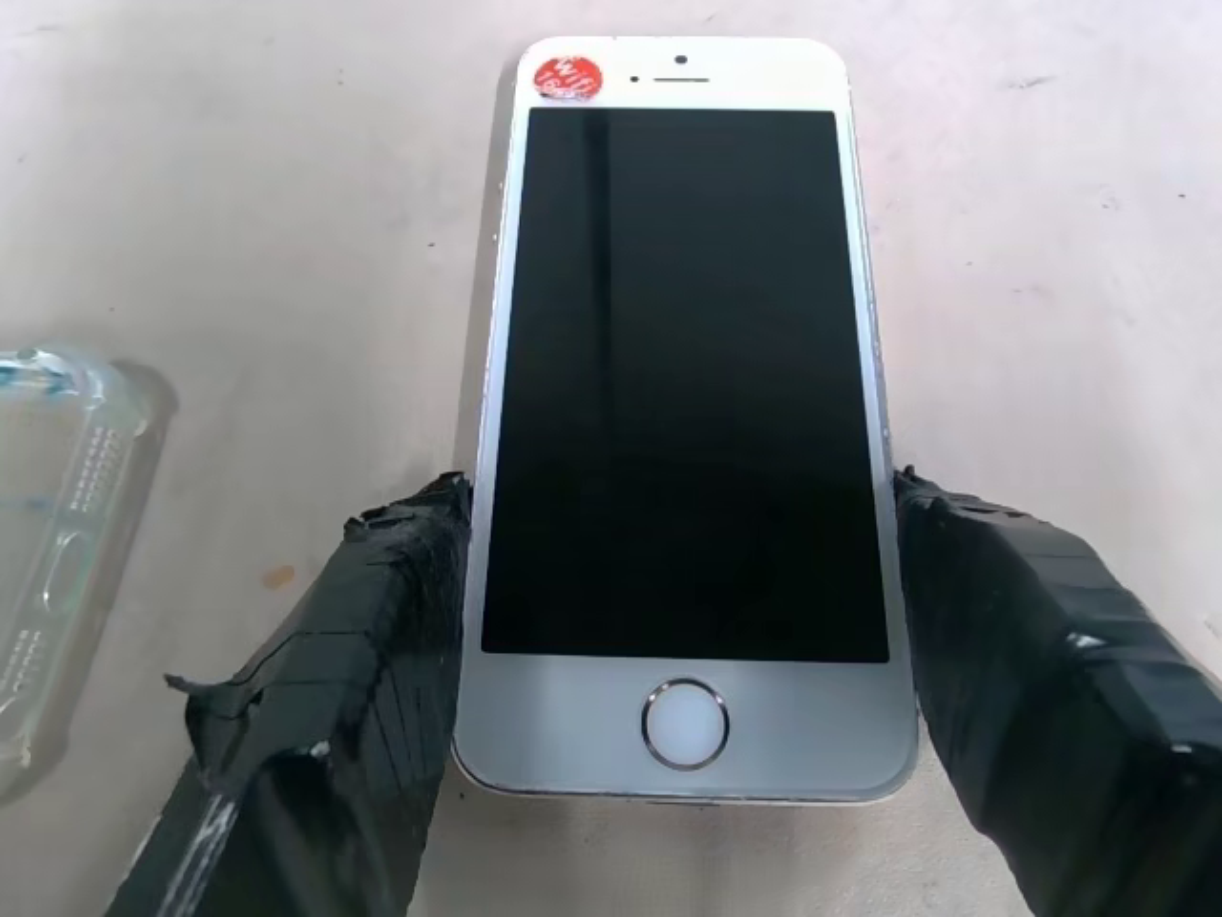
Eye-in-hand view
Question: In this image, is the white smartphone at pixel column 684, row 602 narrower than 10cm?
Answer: yep

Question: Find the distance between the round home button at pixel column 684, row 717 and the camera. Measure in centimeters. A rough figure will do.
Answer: 9cm

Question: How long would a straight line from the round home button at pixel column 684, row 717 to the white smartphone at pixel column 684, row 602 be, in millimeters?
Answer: 13mm

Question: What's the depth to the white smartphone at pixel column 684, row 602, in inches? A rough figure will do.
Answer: 4in

